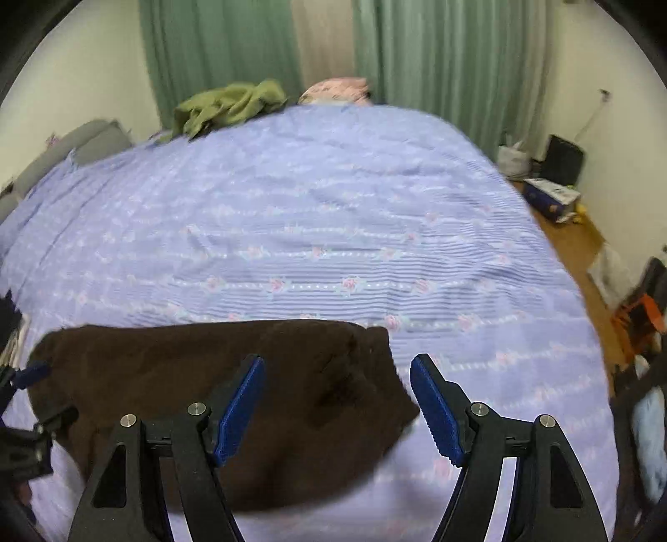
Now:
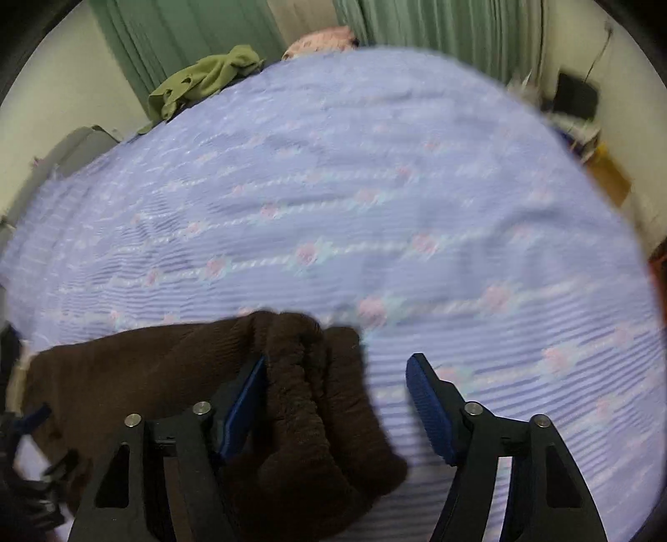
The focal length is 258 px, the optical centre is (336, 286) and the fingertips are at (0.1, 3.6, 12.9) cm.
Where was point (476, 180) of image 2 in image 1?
[461, 245]
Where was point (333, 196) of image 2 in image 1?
[365, 249]
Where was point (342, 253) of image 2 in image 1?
[373, 286]
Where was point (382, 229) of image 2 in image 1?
[398, 274]
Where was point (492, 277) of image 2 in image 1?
[464, 309]
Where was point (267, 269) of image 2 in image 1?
[321, 291]
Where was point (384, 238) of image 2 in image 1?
[399, 280]
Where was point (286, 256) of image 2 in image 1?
[335, 284]
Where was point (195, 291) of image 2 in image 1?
[259, 300]
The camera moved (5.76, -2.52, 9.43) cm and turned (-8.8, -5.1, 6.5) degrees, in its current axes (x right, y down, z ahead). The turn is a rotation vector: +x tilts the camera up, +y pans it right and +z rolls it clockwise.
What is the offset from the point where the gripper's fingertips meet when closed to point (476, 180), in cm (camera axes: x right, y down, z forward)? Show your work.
In image 1: (461, 245)
Lens distortion: too large to triangulate
Depth ≈ 19.8 cm
Right of the camera ≈ 12.9 cm
Down from the camera ≈ -9.9 cm
Offset = (right, down, depth) - fingertips = (12.9, -9.9, 19.8) - (0.1, 3.6, 12.9) = (12.8, -13.5, 6.9) cm
Between the fingers? no
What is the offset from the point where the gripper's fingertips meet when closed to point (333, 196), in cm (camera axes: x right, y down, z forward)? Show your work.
In image 1: (365, 249)
Lens distortion: small
Corrected for the turn = (365, 249) rotated by (8.8, 5.1, -6.5) degrees = (383, 202)
Disparity in x = 383 - 333 = 50 px
Pixels from centre = 383 - 336 = 47 px
Depth = (focal length · move right - pixels from centre · move ahead) / disparity = (258 · 5.76 - 47 · 9.43) / 50 = (1486.08 - 443.21) / 50 = 1042.87 / 50 = 20.9 cm
Right of the camera ≈ -0.2 cm
Down from the camera ≈ -7.6 cm
Offset = (right, down, depth) - fingertips = (-0.2, -7.6, 20.9) - (0.1, 3.6, 12.9) = (-0.3, -11.2, 8.0) cm
Between the fingers? no
